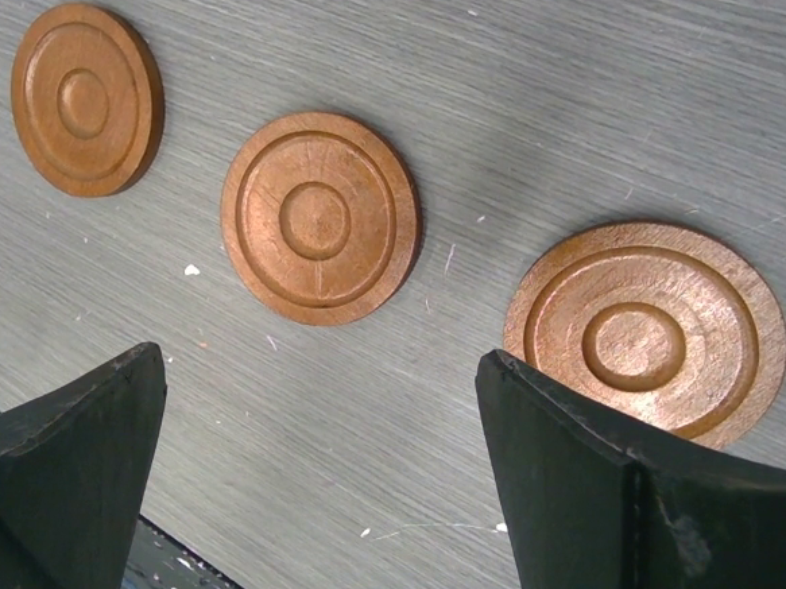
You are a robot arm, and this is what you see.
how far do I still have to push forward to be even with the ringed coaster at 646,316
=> 0.068 m.
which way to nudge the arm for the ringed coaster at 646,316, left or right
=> Right.
